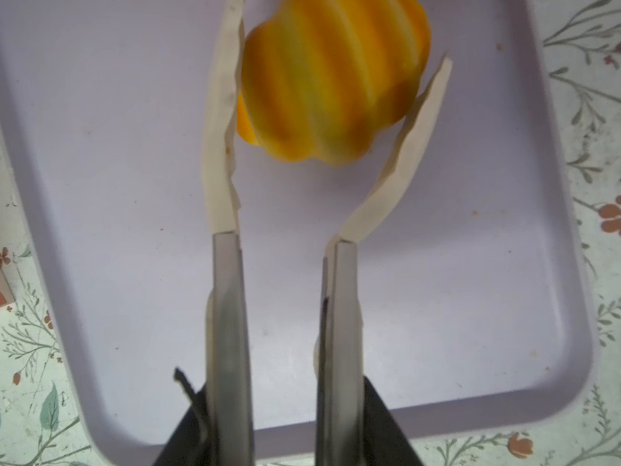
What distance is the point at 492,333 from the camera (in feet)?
0.546

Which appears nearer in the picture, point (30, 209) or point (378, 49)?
point (378, 49)

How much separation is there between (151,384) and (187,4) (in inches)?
7.93

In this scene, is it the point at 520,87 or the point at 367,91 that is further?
the point at 520,87

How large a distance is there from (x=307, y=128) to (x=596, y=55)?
13.8cm

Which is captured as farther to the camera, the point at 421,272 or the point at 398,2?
the point at 421,272

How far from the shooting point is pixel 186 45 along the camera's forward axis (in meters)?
0.158

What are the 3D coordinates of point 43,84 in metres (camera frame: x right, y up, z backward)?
(-0.154, 0.080, -0.168)

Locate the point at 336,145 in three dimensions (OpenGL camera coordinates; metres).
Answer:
(0.010, 0.033, -0.125)

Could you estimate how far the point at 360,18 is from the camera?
0.362 feet

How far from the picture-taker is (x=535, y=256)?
0.524 ft

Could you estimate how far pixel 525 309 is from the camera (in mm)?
163

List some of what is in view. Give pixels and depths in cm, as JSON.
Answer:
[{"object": "lilac tray", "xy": [84, 133], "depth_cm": 17.0}, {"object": "ribbed orange-yellow roll", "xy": [334, 73], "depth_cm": 11.0}]

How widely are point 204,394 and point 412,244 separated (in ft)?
0.385

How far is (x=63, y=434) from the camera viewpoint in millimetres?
203

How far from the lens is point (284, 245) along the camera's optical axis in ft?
0.554

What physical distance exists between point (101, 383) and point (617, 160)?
0.295 meters

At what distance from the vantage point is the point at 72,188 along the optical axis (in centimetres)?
17.5
